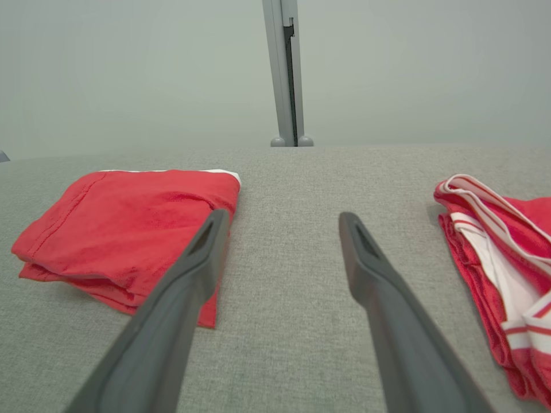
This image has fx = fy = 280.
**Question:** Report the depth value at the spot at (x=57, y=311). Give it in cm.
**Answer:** around 23.2 cm

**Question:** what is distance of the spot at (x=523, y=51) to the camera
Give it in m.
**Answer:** around 0.493 m

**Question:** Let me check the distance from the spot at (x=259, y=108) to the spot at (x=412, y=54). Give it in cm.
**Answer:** around 34.6 cm

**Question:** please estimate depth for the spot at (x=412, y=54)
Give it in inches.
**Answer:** around 21.3 in

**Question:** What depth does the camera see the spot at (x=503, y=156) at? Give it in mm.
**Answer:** around 342 mm

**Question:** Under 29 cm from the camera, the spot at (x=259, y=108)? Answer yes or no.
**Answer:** no

